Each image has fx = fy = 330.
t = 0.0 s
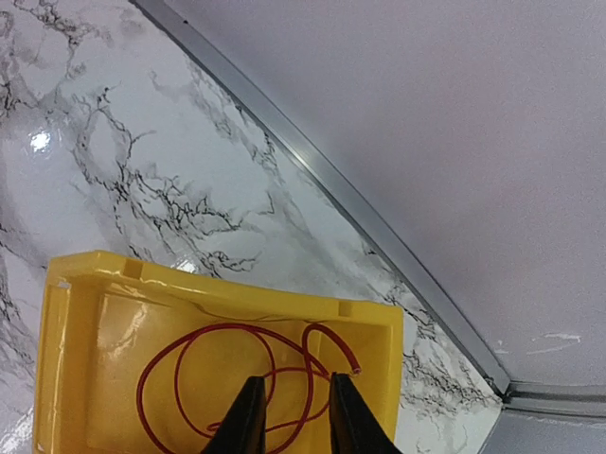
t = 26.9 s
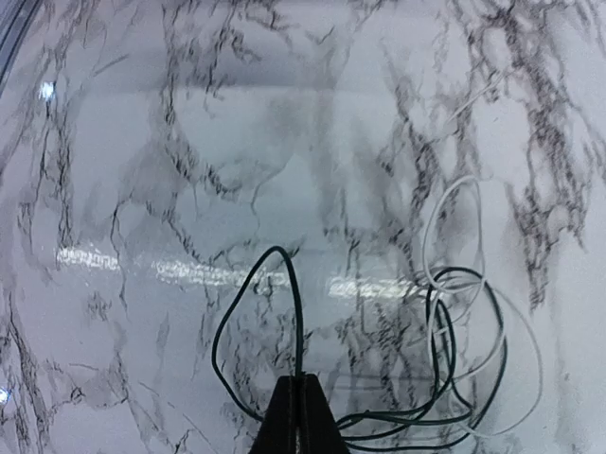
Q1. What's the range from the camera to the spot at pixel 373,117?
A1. 15.9 cm.

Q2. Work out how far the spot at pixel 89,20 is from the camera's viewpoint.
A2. 17.9 cm.

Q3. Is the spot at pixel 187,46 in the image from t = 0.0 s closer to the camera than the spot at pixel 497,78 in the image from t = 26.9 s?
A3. No.

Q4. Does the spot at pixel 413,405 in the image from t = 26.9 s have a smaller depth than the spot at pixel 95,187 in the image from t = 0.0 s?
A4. Yes.

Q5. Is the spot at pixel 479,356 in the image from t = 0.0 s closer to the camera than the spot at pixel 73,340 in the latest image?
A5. No.

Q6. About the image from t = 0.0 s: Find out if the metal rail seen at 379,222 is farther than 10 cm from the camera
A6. Yes.

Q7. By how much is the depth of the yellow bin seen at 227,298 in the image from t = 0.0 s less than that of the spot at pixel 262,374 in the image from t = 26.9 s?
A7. 2.2 cm.

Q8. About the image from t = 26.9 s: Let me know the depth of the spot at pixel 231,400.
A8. 14.3 cm.

